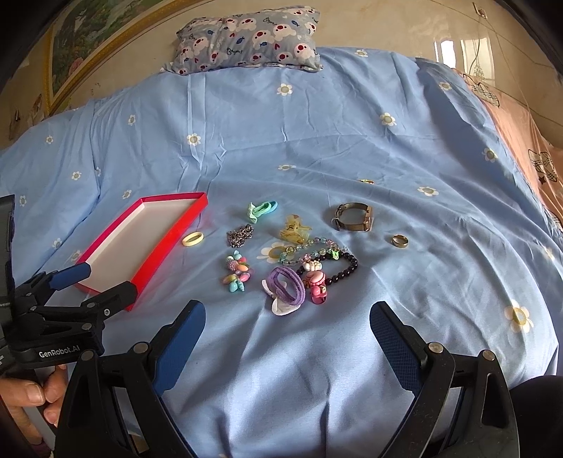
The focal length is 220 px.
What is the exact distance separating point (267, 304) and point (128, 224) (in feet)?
1.410

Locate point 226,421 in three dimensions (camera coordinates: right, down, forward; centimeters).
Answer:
(-4.5, 13.6, 11.8)

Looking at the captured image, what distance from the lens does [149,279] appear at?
10.61 inches

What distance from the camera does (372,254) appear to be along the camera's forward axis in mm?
243

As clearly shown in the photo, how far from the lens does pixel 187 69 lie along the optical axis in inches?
20.99

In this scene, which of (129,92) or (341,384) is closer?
(341,384)

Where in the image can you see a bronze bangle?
[353, 217]

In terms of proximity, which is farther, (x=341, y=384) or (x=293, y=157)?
(x=293, y=157)

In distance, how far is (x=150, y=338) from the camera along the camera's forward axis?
181 mm

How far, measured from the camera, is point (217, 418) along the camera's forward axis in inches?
4.68

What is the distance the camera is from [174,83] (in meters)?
0.532

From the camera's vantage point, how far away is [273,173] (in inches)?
19.66

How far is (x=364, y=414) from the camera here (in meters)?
0.114

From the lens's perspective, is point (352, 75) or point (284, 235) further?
point (352, 75)

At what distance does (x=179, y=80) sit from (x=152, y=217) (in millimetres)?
527

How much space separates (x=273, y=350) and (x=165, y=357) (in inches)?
4.20

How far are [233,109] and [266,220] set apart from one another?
458 mm

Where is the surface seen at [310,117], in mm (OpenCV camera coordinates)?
(74, -362, 553)
